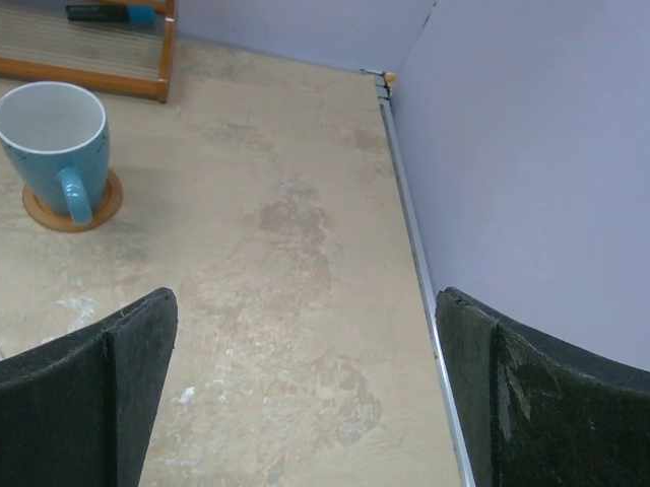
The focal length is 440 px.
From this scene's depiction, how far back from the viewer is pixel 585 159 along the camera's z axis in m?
0.359

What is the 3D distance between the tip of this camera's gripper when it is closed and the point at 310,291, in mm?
312

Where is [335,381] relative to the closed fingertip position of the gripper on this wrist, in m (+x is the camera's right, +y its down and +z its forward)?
(0.016, 0.113, 0.265)

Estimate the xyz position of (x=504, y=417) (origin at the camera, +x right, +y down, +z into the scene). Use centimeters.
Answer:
(4.0, 3.9, 9.9)

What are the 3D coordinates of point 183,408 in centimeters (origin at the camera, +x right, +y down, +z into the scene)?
(-11.9, 13.8, 36.2)

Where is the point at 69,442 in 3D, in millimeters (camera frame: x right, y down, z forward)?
(-48, 38, 80)

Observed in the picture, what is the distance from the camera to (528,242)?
0.407m

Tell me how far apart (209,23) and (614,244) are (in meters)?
0.587

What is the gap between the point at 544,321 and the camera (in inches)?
14.99

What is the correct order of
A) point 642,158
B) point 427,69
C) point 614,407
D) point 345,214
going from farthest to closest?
point 427,69 → point 345,214 → point 642,158 → point 614,407

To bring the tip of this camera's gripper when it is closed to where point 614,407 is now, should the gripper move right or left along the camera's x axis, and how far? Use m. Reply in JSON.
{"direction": "right", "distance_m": 0.048}

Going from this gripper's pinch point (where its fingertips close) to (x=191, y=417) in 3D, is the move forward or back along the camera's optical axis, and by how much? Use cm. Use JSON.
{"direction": "forward", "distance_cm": 21.1}

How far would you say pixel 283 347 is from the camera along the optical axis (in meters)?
0.418

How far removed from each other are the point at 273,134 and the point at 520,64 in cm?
29.1

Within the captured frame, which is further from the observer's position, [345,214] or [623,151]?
[345,214]

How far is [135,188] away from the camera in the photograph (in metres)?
0.463

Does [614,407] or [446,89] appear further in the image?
[446,89]

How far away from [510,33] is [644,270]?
28.6cm

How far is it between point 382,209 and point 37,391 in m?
0.501

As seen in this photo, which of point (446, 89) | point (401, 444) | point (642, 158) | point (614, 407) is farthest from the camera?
point (446, 89)

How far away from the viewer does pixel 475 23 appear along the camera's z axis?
528 millimetres

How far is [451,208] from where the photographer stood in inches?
20.97

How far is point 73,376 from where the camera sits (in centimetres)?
8.2

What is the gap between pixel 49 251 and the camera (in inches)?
15.70

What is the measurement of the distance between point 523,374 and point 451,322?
0.046 m

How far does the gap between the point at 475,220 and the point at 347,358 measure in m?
0.205

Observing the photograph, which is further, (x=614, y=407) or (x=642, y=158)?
(x=642, y=158)
